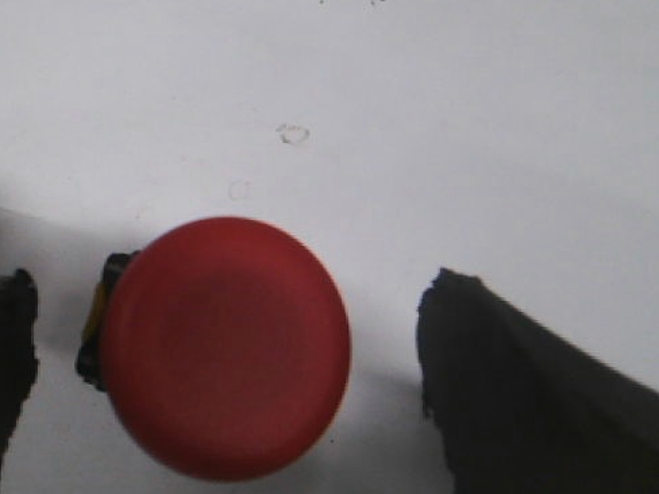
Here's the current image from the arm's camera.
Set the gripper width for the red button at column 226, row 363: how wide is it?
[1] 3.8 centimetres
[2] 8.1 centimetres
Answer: 1
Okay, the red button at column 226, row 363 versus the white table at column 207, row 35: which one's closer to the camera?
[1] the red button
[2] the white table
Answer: 1
